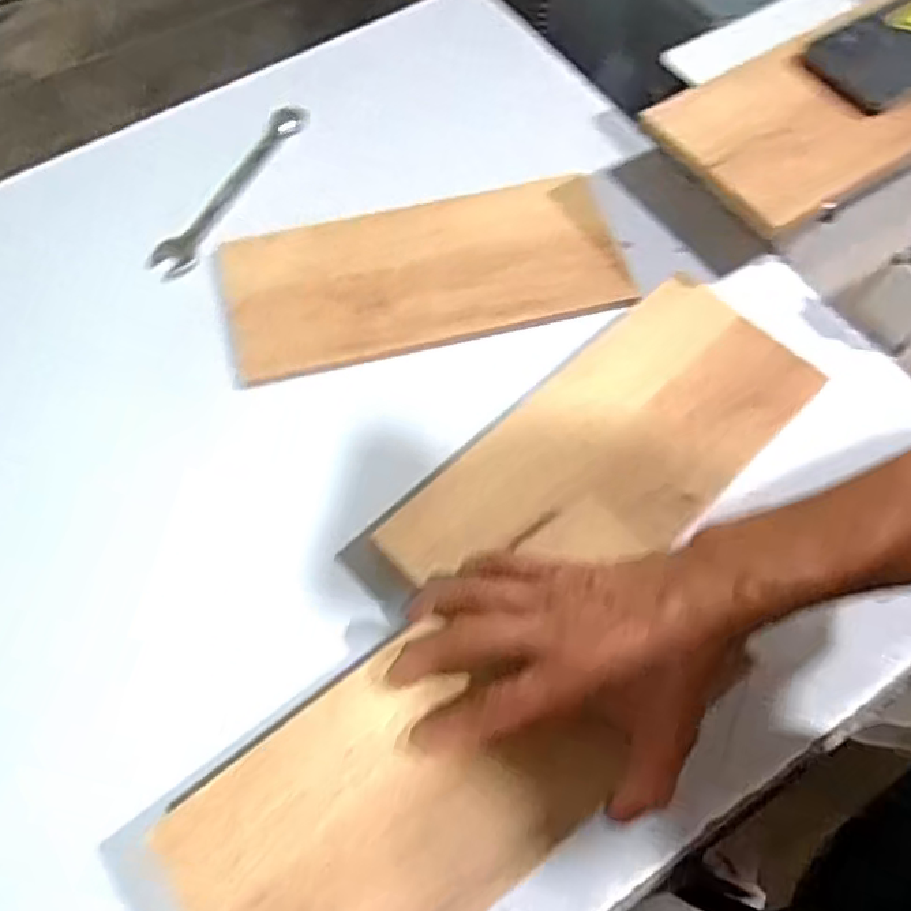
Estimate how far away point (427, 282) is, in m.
0.623
